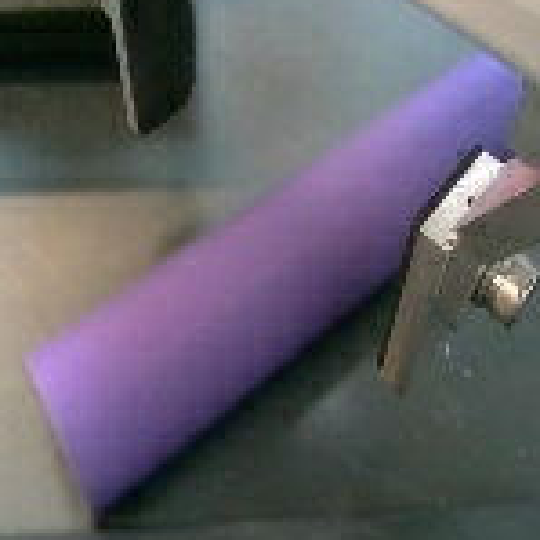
Camera distance of pixel x=183, y=215?
A) 7.2 inches
B) 24.7 inches
C) 13.4 inches
A) 7.2 inches
What is the distance between pixel x=440, y=34 and pixel x=96, y=469, measured point to point?
A) 3.4 inches
B) 7.6 inches
C) 2.3 inches
D) 5.1 inches
B) 7.6 inches
How much extra distance from the camera does pixel x=241, y=92 have compared with pixel x=389, y=146?
A) 2.4 inches
B) 0.6 inches
C) 1.1 inches
A) 2.4 inches
What distance is pixel x=266, y=476 from the camera at?
A) 5.6 inches
B) 2.7 inches
C) 3.9 inches
A) 5.6 inches
Estimate the camera's range to pixel x=164, y=197.
A) 4.9 inches
B) 7.4 inches
B) 7.4 inches
Depth ordering question: pixel x=96, y=469 in front of pixel x=440, y=34 relative to the camera?
A) No
B) Yes
B) Yes
Between pixel x=389, y=146 and pixel x=183, y=215, how far is it?
A) 2.7 inches
B) 1.4 inches
C) 0.7 inches
D) 5.1 inches
A) 2.7 inches
